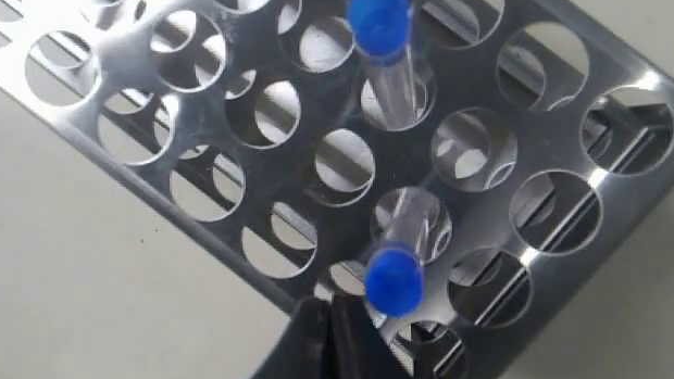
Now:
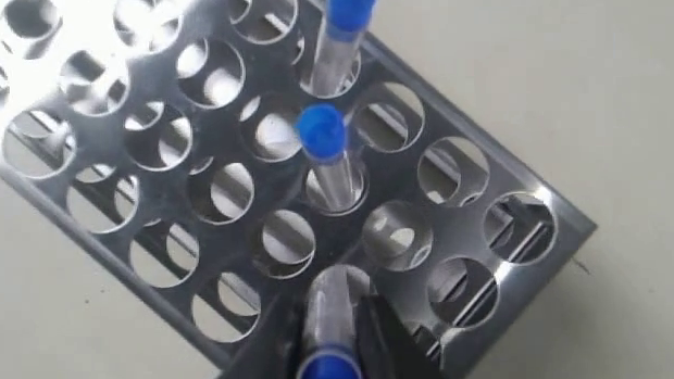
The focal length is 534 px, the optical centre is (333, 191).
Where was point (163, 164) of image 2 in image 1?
[198, 84]
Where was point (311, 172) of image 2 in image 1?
[367, 84]
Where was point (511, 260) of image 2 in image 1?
[613, 171]
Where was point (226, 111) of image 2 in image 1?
[263, 14]
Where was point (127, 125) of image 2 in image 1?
[156, 44]
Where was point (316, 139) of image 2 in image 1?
[372, 32]
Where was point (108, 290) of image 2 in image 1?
[163, 229]
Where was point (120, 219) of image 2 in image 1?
[158, 150]
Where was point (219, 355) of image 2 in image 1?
[275, 292]
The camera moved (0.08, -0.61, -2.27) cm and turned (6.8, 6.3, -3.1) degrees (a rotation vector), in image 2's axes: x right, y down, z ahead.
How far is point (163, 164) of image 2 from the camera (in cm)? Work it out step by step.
In image 1: (198, 84)
Lens distortion: small
With the camera's turn undone = (198, 84) rotated by (-6.8, -6.3, 3.1) degrees = (141, 137)
Disparity in y = 137 - 164 = -27 px
Pixels from centre = 137 - 191 = -54 px
Depth = (focal length * move down - pixels from centre * move ahead) / disparity = (534 * (-0.61) - (-54) * (-2.27)) / (-27) = (-325.74 - 122.58) / (-27) = -448.32 / (-27) = 16.6 cm
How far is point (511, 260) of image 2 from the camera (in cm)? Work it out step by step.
In image 1: (613, 171)
Lens distortion: small
With the camera's turn undone = (613, 171) rotated by (-6.8, -6.3, 3.1) degrees = (542, 247)
Disparity in x = 542 - 511 = 31 px
Pixels from centre = 542 - 333 = 209 px
Depth = (focal length * move right - pixels from centre * move ahead) / disparity = (534 * 0.08 - 209 * (-2.27)) / 31 = (42.72 - (-474.43)) / 31 = 517.15 / 31 = 16.7 cm
